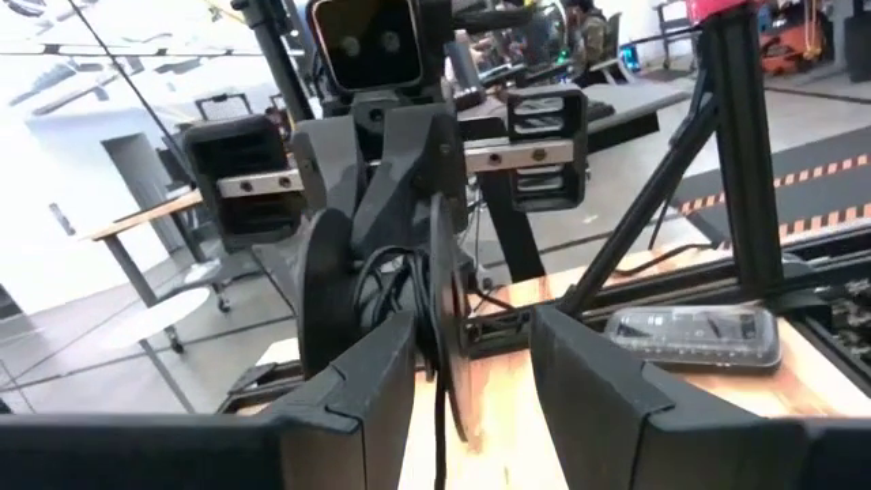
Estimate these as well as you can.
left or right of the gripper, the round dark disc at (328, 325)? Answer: Left
